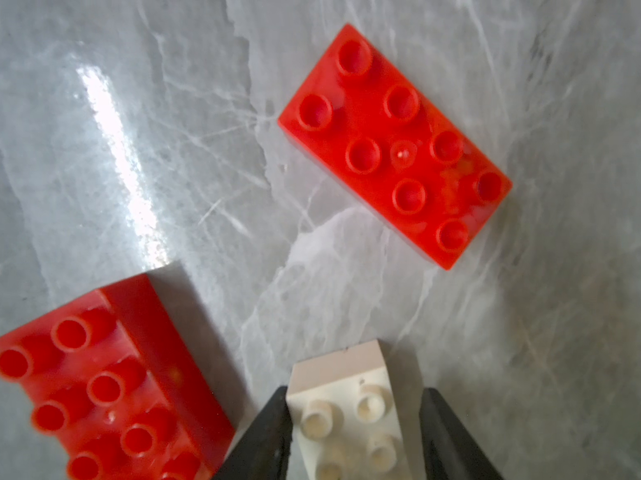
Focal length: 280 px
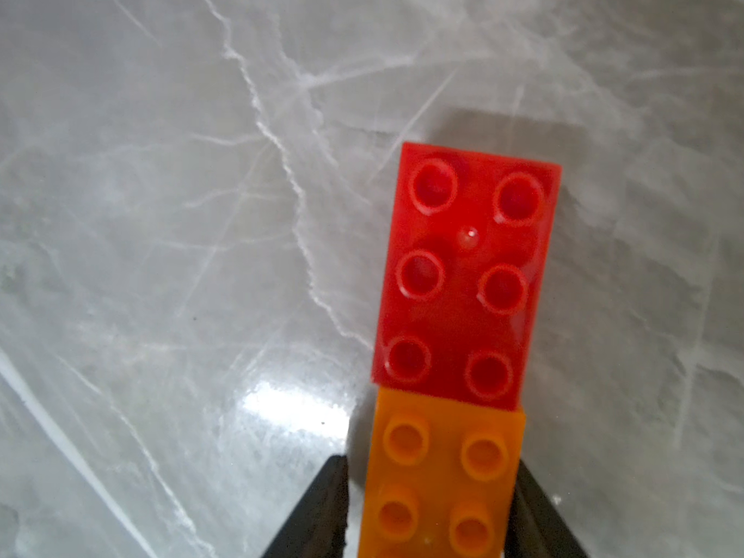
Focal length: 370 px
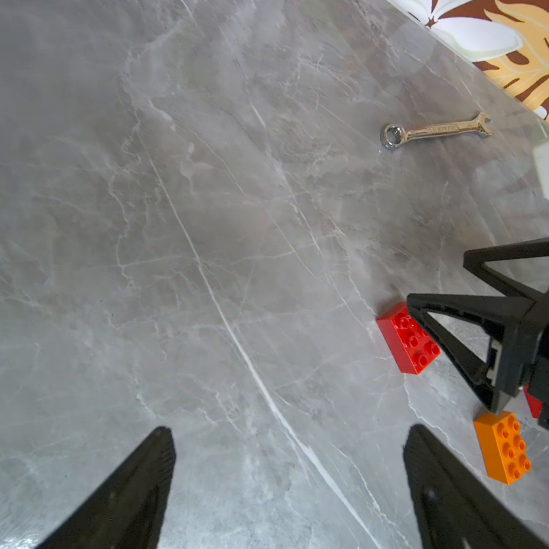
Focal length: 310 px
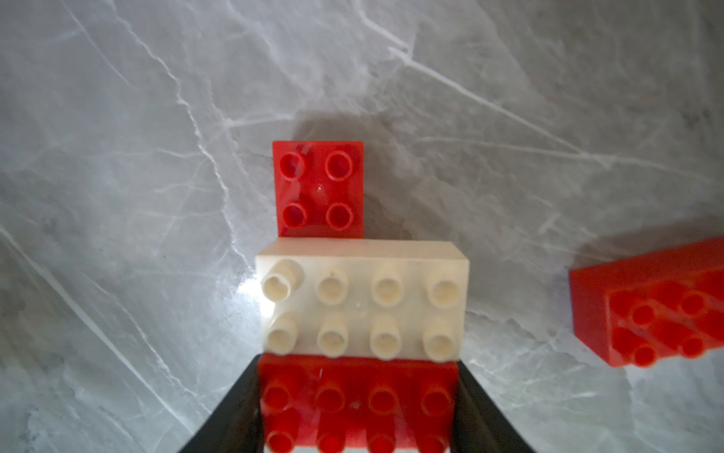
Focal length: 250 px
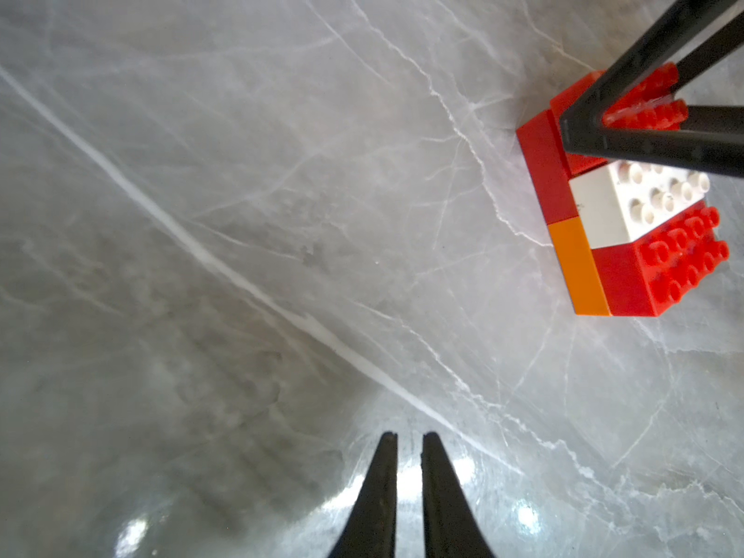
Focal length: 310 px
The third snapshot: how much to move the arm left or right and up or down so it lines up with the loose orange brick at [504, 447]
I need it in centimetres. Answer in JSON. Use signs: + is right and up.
{"right_cm": 19.3, "up_cm": -16.7}
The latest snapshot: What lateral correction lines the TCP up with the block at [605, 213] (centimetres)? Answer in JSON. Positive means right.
{"right_cm": 8.7}
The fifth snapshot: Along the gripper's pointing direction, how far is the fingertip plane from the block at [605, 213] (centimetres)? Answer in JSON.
{"result_cm": 7.1}
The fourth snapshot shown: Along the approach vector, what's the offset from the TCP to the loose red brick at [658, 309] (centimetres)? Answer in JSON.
{"result_cm": 0.8}
